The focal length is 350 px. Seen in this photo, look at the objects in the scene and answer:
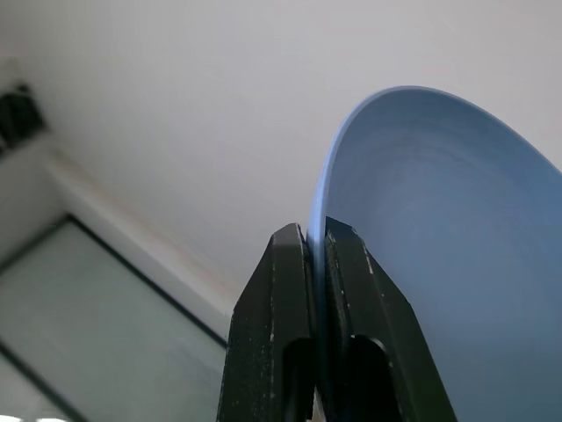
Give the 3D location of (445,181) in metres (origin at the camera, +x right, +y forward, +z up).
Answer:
(0.082, 0.167, 0.014)

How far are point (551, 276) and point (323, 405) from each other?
0.160 metres

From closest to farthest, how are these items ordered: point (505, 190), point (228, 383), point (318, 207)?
point (228, 383) < point (318, 207) < point (505, 190)

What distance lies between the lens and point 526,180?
0.178 metres

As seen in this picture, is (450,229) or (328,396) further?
(450,229)

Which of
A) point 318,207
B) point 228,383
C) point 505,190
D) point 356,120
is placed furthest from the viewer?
point 505,190

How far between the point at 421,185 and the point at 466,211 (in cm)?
3.1

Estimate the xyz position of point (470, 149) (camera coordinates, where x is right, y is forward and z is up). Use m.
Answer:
(0.098, 0.173, 0.031)

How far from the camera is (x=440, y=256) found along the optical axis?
0.153 m

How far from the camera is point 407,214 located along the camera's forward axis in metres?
0.149

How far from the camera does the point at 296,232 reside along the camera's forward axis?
8.5 centimetres

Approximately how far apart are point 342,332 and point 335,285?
1.0 centimetres

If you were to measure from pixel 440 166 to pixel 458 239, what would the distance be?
3.6cm

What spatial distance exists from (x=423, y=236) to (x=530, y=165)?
8.0cm

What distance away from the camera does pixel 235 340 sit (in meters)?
0.062

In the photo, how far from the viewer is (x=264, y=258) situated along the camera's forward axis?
0.257 feet

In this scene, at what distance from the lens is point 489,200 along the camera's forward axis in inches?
6.88

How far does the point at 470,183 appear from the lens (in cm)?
17.3

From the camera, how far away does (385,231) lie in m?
0.141

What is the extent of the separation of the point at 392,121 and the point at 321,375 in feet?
0.362

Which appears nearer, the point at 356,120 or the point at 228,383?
the point at 228,383

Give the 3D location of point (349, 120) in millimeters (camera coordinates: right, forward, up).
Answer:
(25, 118, 31)

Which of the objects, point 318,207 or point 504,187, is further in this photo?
point 504,187
